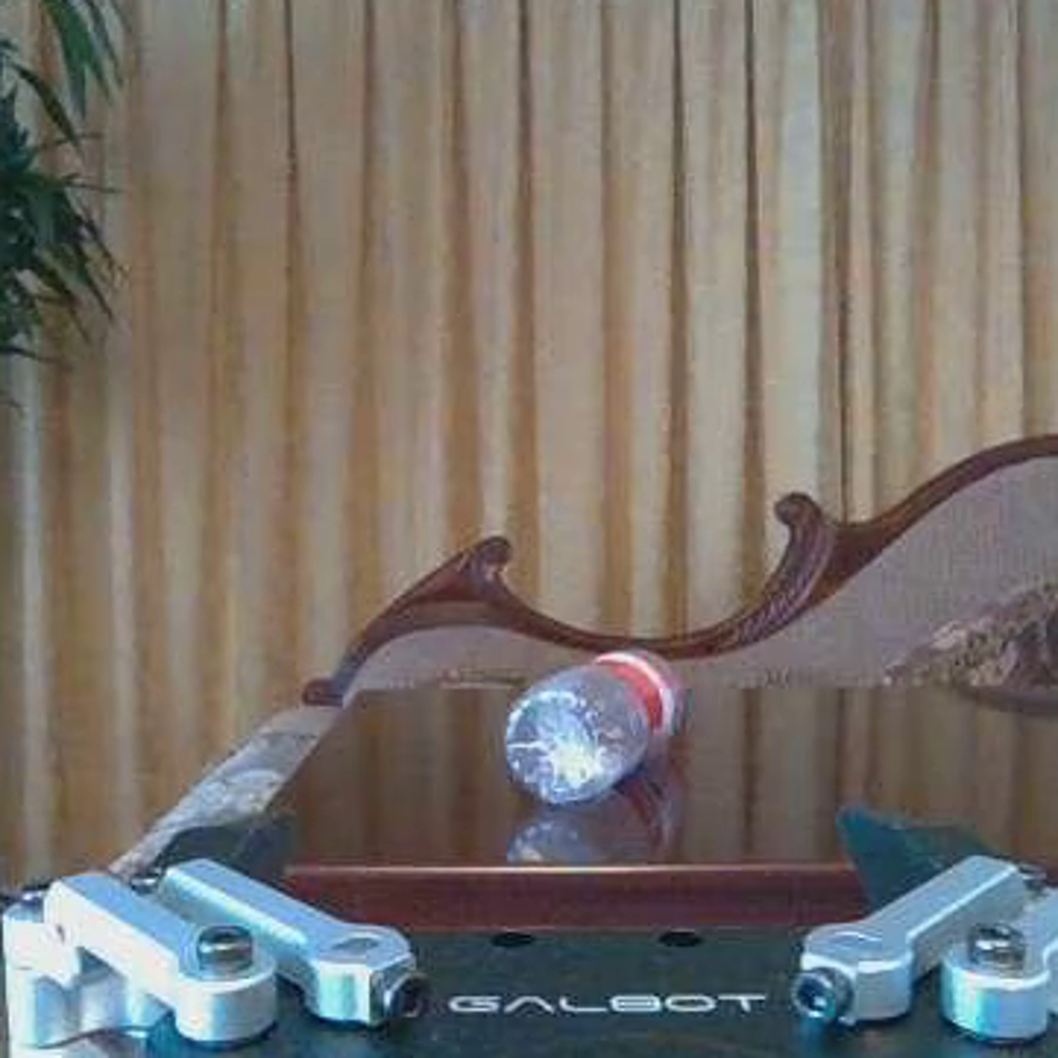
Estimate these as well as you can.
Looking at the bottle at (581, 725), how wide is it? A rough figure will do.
6 centimetres
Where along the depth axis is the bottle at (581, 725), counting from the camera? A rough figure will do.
58 centimetres
